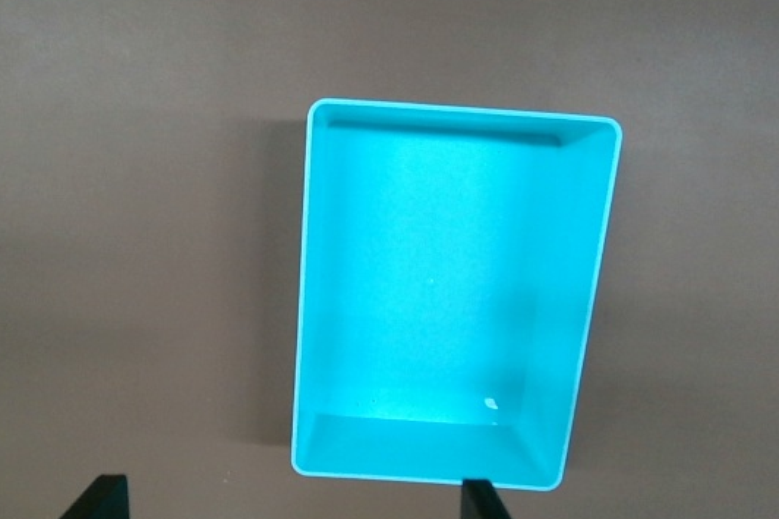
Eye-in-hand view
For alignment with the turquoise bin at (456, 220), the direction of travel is right.
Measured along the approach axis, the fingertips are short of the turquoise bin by 0.395 m.
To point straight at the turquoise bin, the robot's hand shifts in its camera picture up.
